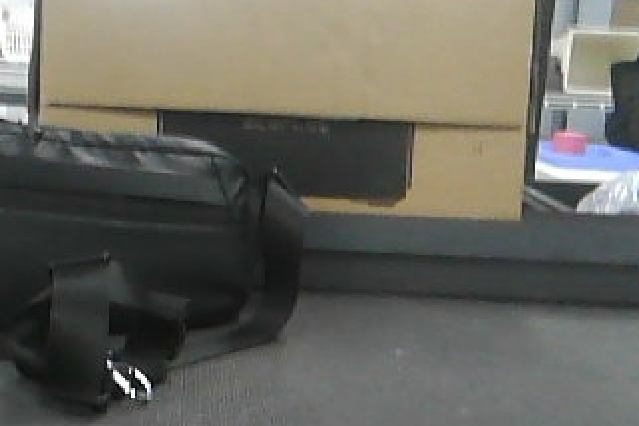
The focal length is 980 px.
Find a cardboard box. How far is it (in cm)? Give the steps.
Location: (385, 90)
Endpoints: (36, 81), (526, 103)
Size in the image = sqrt((526 - 36)^2 + (103 - 81)^2) = 490 px
True size ≈ 44.4 cm
Distance = focal length * true size / size in the image = 980 * 44.4 / 490 = 88.8 cm
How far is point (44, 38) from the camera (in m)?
0.88
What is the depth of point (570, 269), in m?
0.90
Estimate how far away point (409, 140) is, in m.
0.90
